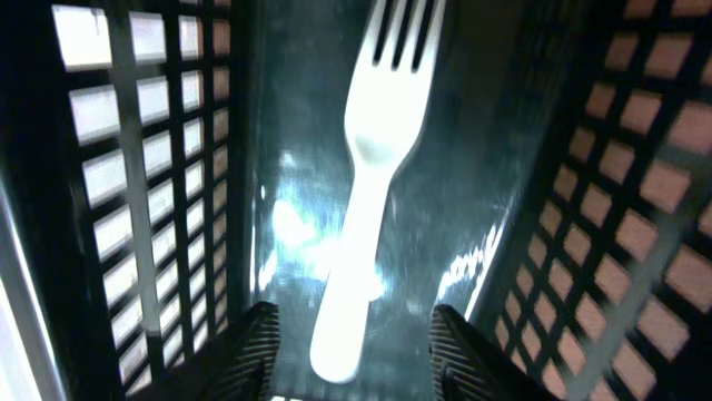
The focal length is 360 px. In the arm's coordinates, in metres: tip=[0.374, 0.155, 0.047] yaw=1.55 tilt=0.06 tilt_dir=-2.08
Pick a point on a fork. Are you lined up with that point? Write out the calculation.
Fork: pixel (389, 90)
Spot straight below the gripper: (359, 241)
Gap right in the image ≈ 0.009 m
Gap up in the image ≈ 0.055 m
Image right, in the arm's axes = (cos(yaw), sin(yaw)) = (cos(1.55), sin(1.55)) = (0.021, 1.000)
Image up, in the arm's axes = (-sin(yaw), cos(yaw)) = (-1.000, 0.021)
Move = gap right * image right + gap up * image up = 0.009 * (0.021, 1.000) + 0.055 * (-1.000, 0.021) = (-0.055, 0.010) m
Target = tip + move = (0.374, 0.155) + (-0.055, 0.010) = (0.319, 0.165) m
Length of the move = sqrt((-0.055)^2 + 0.010^2) = 0.056 m
Lined up (within 0.02 m)? 0.056 >= 0.02, so no
